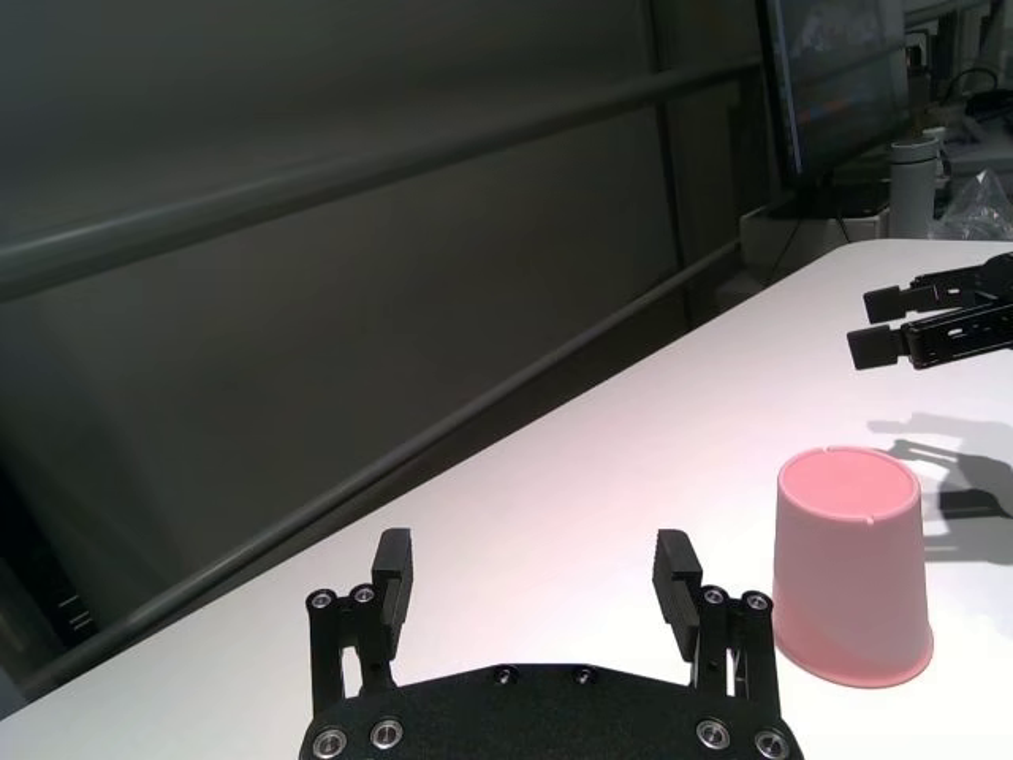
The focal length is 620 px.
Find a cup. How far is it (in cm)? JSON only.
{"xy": [849, 545], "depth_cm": 23.8}
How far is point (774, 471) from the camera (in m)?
0.408
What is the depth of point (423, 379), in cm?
105.9
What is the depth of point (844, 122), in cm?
112.3
